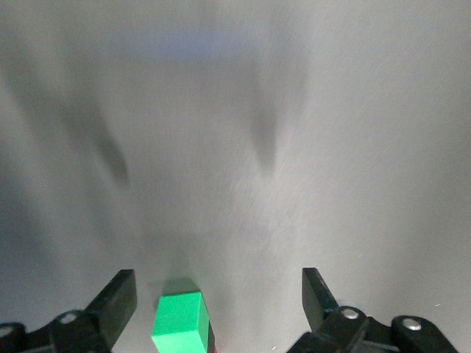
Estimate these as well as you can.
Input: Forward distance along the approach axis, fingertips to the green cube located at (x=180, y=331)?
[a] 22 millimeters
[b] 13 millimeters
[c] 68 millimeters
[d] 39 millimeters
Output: d
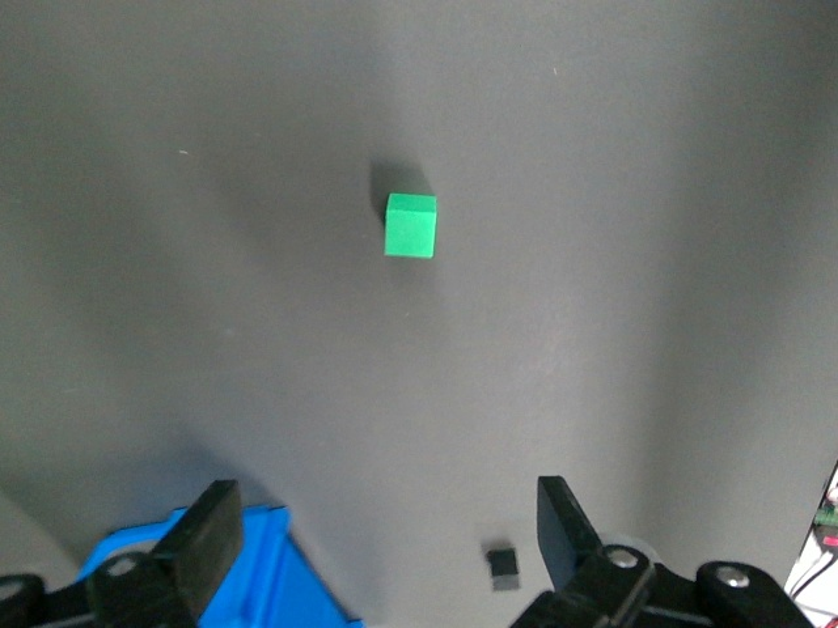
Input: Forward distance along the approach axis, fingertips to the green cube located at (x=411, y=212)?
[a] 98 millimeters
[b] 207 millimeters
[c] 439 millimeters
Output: b
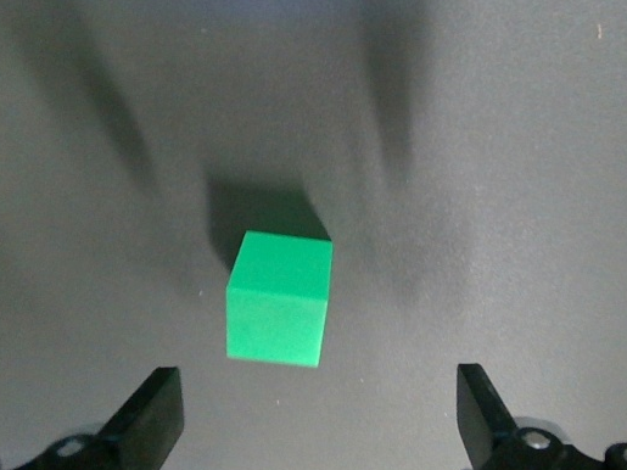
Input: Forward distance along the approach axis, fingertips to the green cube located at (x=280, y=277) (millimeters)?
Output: 7 millimeters
